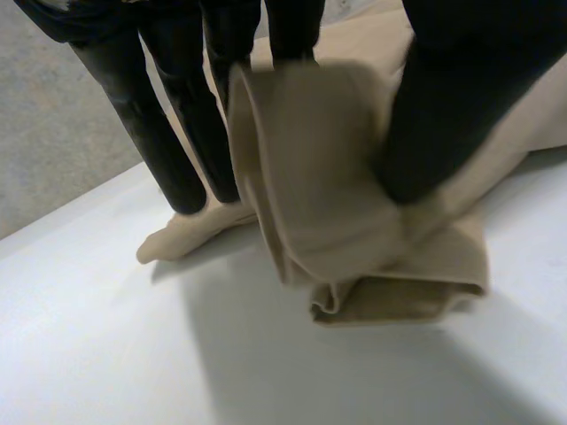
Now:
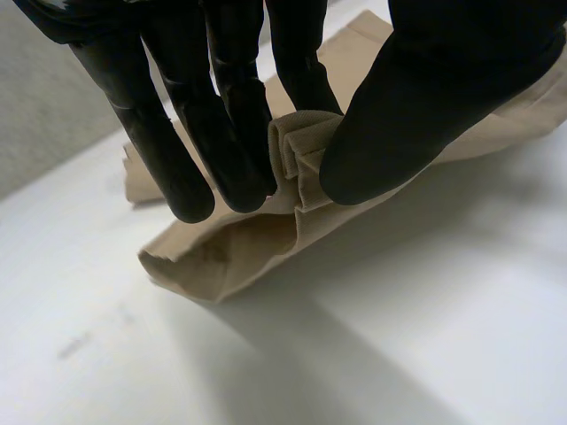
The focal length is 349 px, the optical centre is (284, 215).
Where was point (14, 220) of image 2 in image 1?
[75, 226]
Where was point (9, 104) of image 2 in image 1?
[89, 86]
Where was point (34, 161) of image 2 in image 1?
[110, 156]
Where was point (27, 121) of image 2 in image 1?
[106, 108]
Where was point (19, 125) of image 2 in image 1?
[97, 111]
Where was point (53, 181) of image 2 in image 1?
[127, 182]
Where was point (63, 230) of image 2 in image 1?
[122, 246]
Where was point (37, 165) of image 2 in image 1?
[113, 161]
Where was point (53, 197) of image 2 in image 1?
[122, 201]
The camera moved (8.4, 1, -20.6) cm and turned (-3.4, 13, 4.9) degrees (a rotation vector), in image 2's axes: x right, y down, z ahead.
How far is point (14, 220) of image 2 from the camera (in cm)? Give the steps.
In image 1: (75, 226)
Lens distortion: small
Without the rotation = (75, 226) rotated by (3.4, -13, -4.9) degrees = (-50, 230)
Shift in x = -50 - 14 = -64 px
Pixels from centre = -50 - 284 = -334 px
Depth = (focal length * move right - pixels from centre * move ahead) / shift = (349 * 8.4 - (-334) * (-20.6)) / (-64) = (2931.6 - 6880.4) / (-64) = -3948.8 / (-64) = 61.7 cm
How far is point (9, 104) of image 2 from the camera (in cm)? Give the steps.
In image 1: (89, 86)
Lens distortion: small
Without the rotation = (89, 86) rotated by (3.4, -13, -4.9) degrees = (-54, 60)
Shift in x = -54 - 9 = -63 px
Pixels from centre = -54 - 284 = -338 px
Depth = (focal length * move right - pixels from centre * move ahead) / shift = (349 * 8.4 - (-338) * (-20.6)) / (-63) = (2931.6 - 6962.8) / (-63) = -4031.2 / (-63) = 64.0 cm
